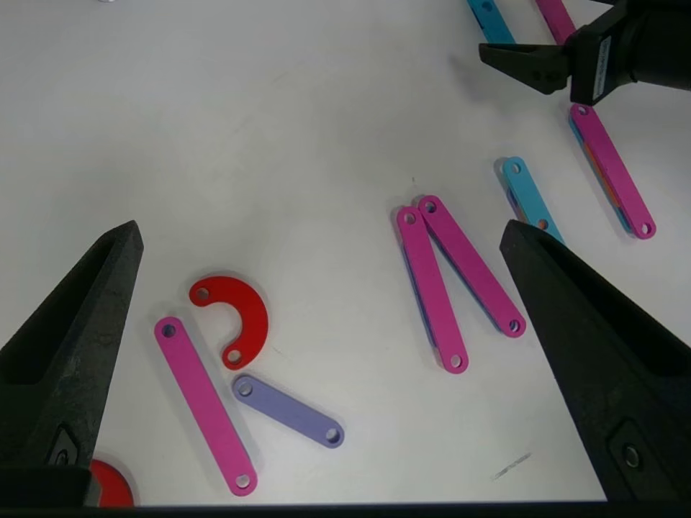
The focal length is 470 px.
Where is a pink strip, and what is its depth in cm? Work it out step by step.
Pixel: (186, 365)
Edge pixels: (163, 319), (249, 493)
Size in the image = √((249 - 163)² + (493 - 319)²) = 194 px
Actual size ≈ 13.2 cm
Distance = focal length × actual size / size in the image = 470 × 13.2 / 194 = 32.0 cm
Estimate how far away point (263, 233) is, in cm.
34.7
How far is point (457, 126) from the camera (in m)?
0.38
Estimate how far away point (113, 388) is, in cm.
31.7
